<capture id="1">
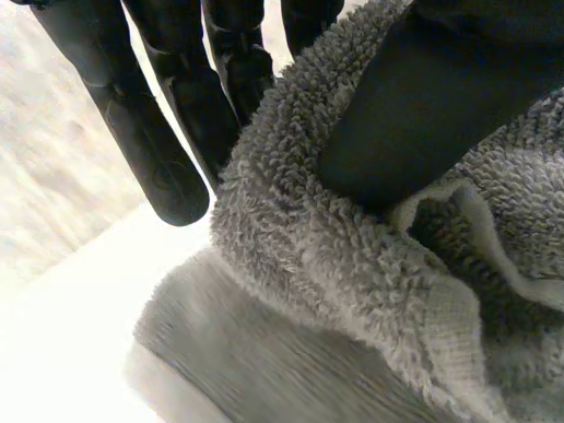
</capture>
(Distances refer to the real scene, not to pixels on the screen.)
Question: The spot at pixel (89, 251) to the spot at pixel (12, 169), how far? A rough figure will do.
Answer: roughly 154 mm

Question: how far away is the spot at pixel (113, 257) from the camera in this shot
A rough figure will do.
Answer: The spot at pixel (113, 257) sits about 524 mm away.

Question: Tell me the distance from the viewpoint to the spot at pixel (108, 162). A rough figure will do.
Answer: Close to 657 mm.

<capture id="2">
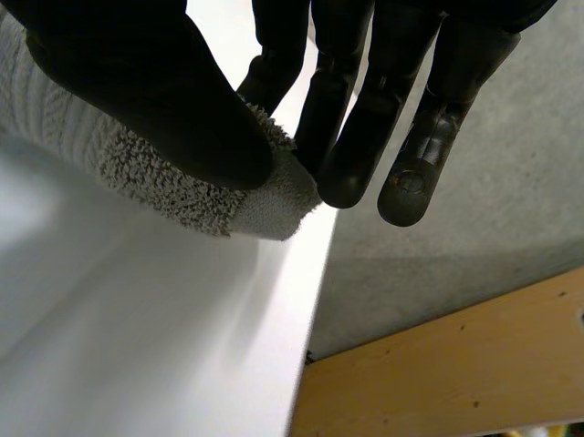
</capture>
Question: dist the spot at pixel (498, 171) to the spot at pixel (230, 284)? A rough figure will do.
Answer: It comes to 615 mm.

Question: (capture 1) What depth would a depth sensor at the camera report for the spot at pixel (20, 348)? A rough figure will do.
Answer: Around 435 mm.

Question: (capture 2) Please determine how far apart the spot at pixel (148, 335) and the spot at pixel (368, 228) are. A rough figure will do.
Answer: About 681 mm apart.

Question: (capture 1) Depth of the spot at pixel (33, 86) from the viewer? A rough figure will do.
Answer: Around 595 mm.

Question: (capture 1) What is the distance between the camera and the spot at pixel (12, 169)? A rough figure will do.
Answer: It's 582 mm away.

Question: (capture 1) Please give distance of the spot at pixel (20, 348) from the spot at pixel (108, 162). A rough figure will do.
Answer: My estimate is 307 mm.

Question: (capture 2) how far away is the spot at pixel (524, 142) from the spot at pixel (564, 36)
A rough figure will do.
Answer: Around 167 mm, point to point.

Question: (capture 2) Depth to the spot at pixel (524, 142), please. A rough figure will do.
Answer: About 611 mm from the camera.

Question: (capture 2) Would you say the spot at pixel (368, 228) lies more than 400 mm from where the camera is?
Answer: yes

